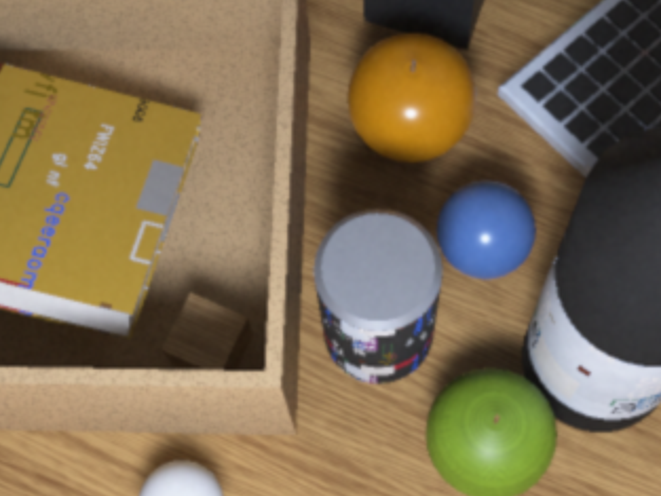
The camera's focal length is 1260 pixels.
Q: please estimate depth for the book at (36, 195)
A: 72.4 centimeters
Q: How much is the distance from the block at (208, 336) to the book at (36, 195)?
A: 12.8 centimeters
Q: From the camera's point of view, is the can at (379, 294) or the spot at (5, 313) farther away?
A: the spot at (5, 313)
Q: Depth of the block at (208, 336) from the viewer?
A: 72.0 centimeters
